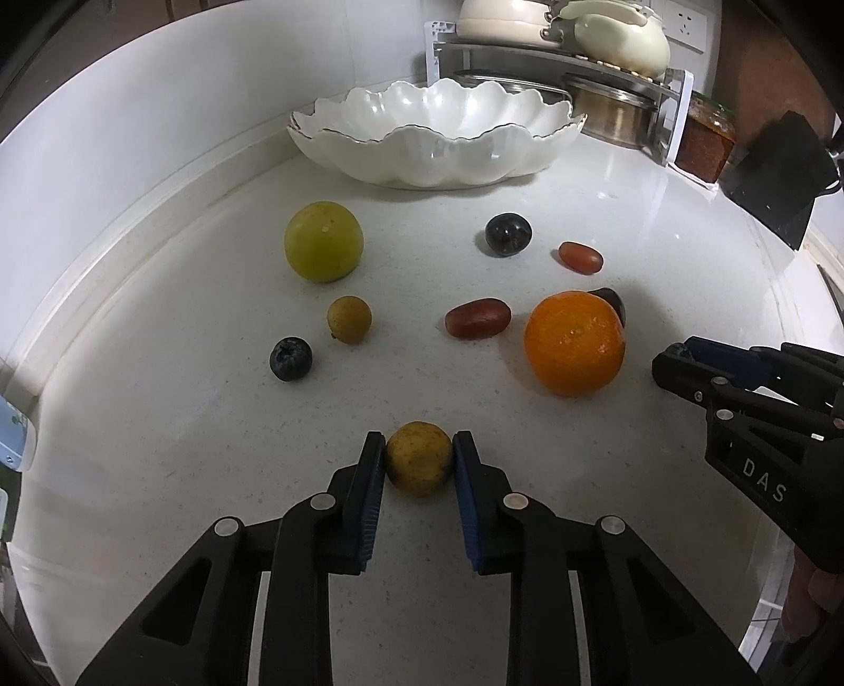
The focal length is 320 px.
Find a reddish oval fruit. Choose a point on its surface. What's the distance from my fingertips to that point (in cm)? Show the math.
Where the fingertips would meet: pixel (417, 441), depth ~ 13.1 cm
Reddish oval fruit: pixel (476, 320), depth ~ 14.7 cm
Ahead = object depth - fingertip depth = 14.7 - 13.1 = 1.6 cm
Right of the fingertips ~ 2.7 cm
Down from the fingertips ~ -5.2 cm
Distance = sqrt(ahead**2 + right**2 + down**2) = sqrt(1.6**2 + 2.7**2 + (-5.2)**2) = 6.1 cm
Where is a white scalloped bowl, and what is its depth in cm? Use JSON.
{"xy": [441, 136], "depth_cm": 16.3}
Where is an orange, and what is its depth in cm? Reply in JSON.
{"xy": [573, 332], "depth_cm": 11.3}
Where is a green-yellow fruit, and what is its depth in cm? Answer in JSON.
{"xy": [323, 237], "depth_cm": 16.1}
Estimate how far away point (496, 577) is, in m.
0.097
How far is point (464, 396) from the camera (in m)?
0.140
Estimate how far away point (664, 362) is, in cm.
12.5
